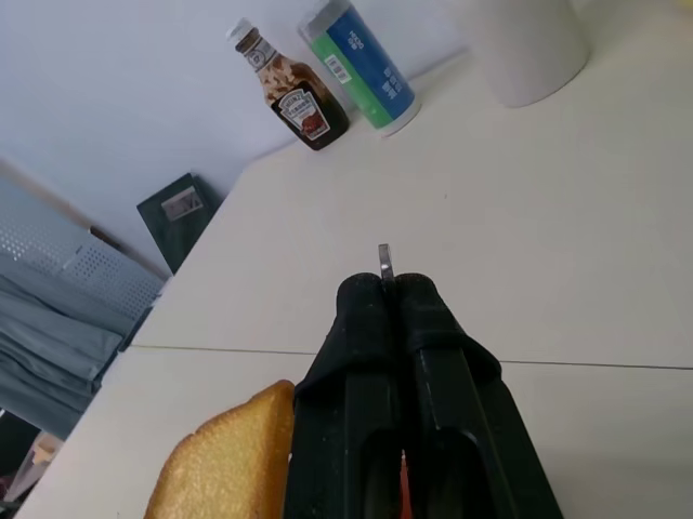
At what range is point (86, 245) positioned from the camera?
4.478ft

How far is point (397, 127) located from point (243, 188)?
1.157 feet

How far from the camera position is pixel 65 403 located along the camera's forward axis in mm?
1229

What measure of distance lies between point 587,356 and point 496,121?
236 mm

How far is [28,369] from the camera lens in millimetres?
1179

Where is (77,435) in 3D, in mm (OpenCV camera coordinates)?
(-347, 230, 561)

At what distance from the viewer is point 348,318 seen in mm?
75

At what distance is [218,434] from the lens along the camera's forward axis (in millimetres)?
312

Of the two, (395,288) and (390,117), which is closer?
(395,288)

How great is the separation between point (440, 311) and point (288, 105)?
53.8 centimetres

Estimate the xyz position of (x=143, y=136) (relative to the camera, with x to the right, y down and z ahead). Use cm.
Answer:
(-40.7, -25.7, 87.9)

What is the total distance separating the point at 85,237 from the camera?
4.489 ft

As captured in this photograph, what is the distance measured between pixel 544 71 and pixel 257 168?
1.756 feet

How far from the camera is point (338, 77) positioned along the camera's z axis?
448 millimetres

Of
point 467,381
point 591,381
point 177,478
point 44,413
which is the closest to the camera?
point 467,381

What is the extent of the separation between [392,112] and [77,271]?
124.3 centimetres

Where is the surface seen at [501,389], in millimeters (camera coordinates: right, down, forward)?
(25, 20, 66)

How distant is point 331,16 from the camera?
0.409 meters

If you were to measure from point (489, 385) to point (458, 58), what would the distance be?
0.511m

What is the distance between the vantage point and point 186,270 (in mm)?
669

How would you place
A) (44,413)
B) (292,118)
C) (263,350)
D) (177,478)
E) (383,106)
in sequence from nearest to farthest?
(177,478) → (263,350) → (383,106) → (292,118) → (44,413)

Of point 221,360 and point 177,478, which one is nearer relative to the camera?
point 177,478

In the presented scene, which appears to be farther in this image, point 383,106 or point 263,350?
point 383,106
